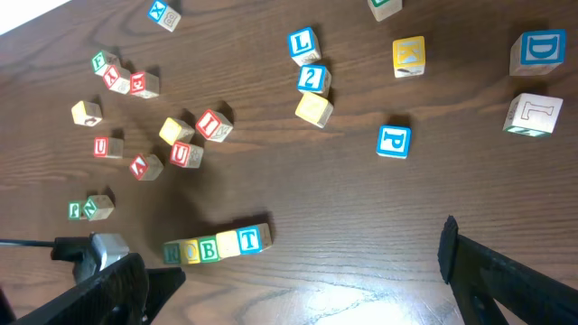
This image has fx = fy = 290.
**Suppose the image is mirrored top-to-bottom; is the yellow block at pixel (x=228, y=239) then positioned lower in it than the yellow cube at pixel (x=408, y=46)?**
no

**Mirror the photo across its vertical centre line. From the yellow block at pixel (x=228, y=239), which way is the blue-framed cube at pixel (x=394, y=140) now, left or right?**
left

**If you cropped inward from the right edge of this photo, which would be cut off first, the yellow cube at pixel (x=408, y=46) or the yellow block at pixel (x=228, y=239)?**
the yellow cube

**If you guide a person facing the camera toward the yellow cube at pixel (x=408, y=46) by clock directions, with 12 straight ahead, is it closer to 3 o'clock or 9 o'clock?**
9 o'clock

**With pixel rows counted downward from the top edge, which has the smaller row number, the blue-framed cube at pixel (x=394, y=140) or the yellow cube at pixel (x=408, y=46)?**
the yellow cube

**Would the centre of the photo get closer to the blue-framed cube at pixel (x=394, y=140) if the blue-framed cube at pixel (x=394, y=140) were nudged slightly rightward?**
no

